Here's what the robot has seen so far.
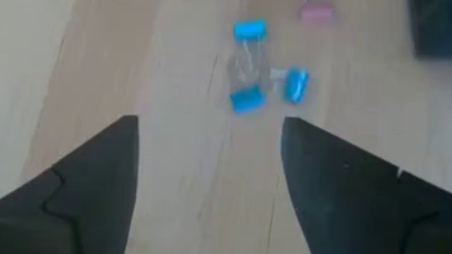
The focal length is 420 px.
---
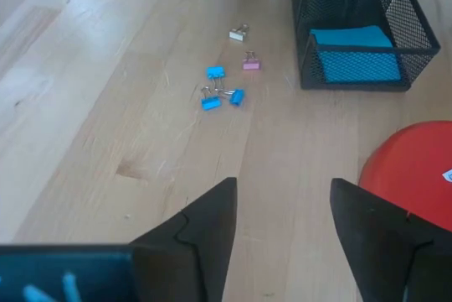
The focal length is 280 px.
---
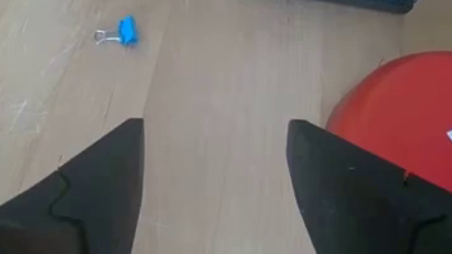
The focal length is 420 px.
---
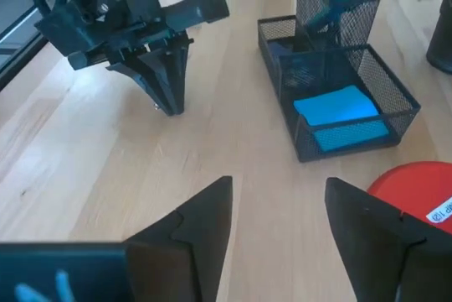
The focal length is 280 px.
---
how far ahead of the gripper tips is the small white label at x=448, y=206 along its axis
0.083 m

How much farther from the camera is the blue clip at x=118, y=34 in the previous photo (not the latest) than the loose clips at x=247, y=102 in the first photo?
0.040 m

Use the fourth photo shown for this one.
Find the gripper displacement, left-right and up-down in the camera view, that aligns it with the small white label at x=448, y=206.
0.138 m to the right, 0.057 m down

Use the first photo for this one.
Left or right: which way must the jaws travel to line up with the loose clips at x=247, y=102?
right

